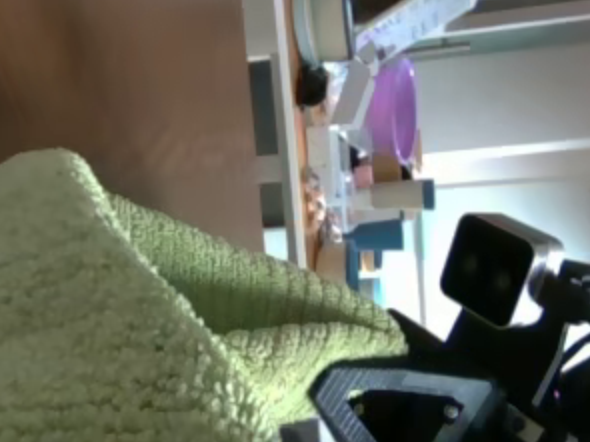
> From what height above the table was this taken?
Approximately 224 mm.
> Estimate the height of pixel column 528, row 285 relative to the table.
Approximately 269 mm.
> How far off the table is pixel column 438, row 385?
Approximately 230 mm.
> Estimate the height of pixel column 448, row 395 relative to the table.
Approximately 234 mm.
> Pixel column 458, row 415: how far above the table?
Approximately 238 mm.
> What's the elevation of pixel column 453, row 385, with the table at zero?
Approximately 236 mm.
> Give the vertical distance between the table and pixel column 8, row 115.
Approximately 0 mm.
